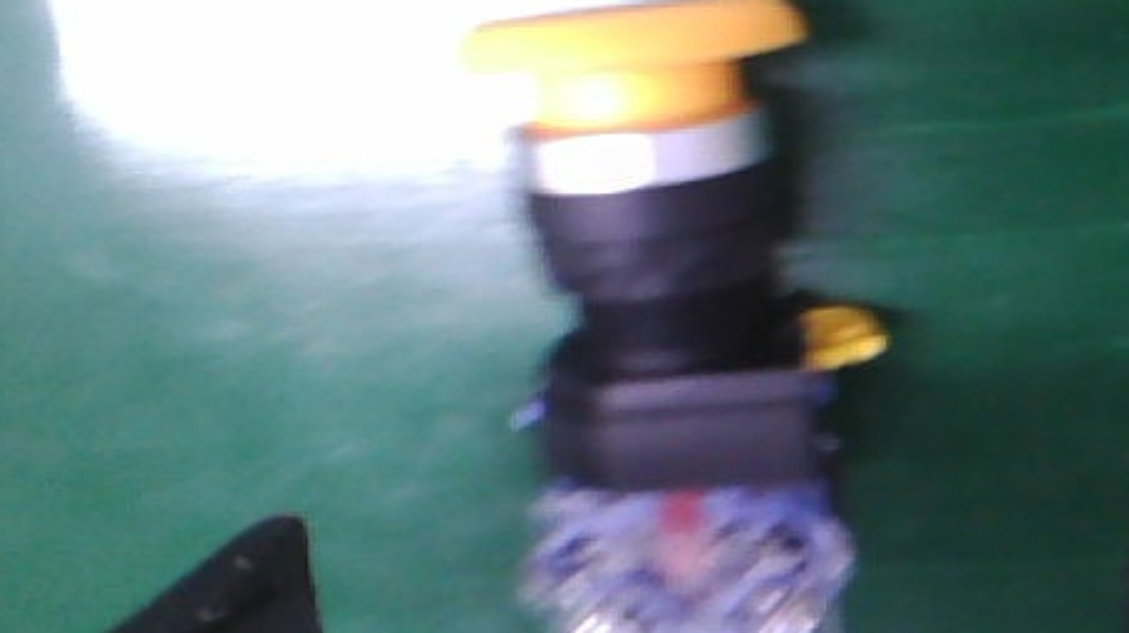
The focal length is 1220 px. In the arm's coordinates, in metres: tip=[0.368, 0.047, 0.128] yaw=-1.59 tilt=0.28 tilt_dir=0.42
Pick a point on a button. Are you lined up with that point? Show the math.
Button: at (671, 341)
Going straight down, the gripper lands at: (785, 453)
Error right in the image ≈ -0.014 m
Error up in the image ≈ 0.017 m
Image right, in the arm's axes = (cos(yaw), sin(yaw)) = (cos(-1.59), sin(-1.59)) = (-0.019, -1.000)
Image up, in the arm's axes = (-sin(yaw), cos(yaw)) = (1.000, -0.019)
Move = error right × image right + error up × image up = -0.014 × (-0.019, -1.000) + 0.017 × (1.000, -0.019) = (0.017, 0.014) m
New position = tip + move = (0.368, 0.047) + (0.017, 0.014) = (0.385, 0.061) m
Distance to move = √(0.017² + 0.014²) = 0.022 m
Lined up (within 0.02 m)? 0.022 ≥ 0.02, so no
